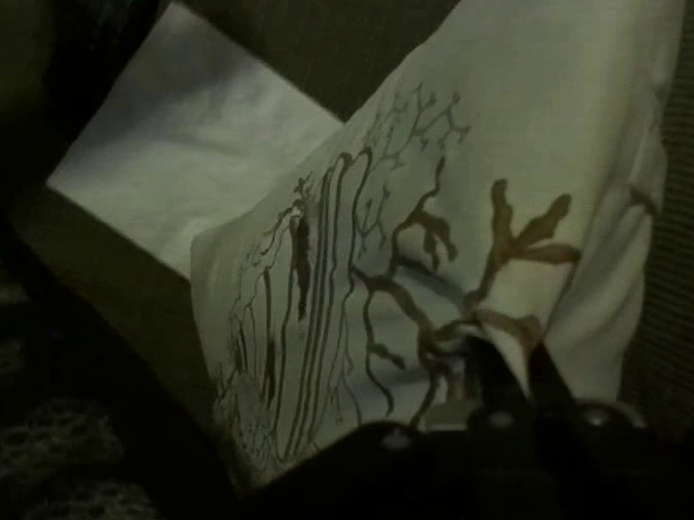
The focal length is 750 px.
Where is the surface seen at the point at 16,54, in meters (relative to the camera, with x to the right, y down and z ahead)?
(-0.233, -0.145, 0.552)

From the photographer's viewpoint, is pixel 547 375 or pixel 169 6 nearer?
pixel 547 375

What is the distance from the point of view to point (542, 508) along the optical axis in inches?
3.69

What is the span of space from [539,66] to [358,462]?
9.3cm

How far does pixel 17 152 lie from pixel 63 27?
95 millimetres

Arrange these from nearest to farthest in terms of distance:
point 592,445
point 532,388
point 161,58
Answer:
point 592,445 < point 532,388 < point 161,58

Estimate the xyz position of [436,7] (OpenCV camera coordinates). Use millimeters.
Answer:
(70, -196, 595)

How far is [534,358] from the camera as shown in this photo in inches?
6.02

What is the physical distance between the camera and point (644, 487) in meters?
0.098

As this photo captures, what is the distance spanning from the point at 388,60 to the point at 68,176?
0.255 meters

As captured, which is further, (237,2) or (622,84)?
(237,2)

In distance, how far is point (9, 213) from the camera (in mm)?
560

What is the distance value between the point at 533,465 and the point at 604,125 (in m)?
0.072

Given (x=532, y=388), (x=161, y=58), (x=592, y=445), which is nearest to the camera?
(x=592, y=445)

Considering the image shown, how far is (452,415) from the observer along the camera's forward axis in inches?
6.35

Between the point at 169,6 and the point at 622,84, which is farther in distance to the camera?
the point at 169,6

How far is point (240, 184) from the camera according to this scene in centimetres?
58.0

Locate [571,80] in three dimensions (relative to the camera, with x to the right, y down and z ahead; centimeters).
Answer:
(4.5, -3.6, 15.2)

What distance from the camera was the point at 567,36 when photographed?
155 mm

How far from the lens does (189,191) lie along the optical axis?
0.575m

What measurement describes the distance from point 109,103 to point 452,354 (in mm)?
461

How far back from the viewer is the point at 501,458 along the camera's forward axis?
112 mm

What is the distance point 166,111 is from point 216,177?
5.9cm
